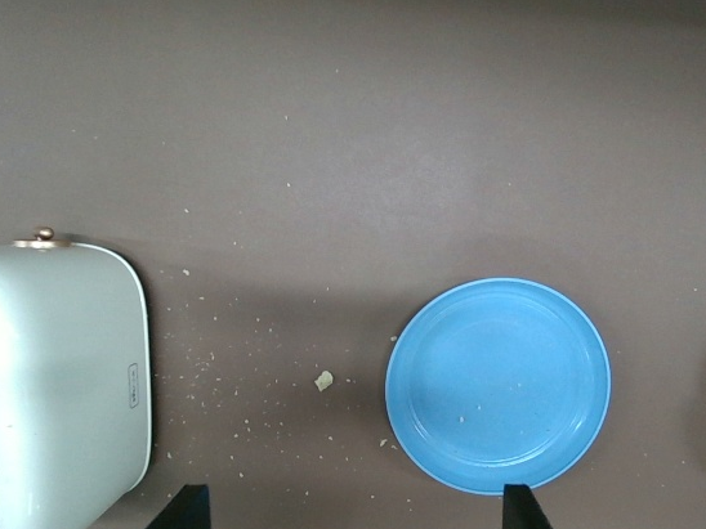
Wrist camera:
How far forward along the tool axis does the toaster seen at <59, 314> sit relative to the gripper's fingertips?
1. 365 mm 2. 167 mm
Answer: 2.
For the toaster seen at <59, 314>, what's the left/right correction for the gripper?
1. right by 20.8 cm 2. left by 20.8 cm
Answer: 2.
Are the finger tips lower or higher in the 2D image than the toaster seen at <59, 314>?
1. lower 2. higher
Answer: 1.
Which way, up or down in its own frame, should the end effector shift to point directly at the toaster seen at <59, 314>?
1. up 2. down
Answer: 1.
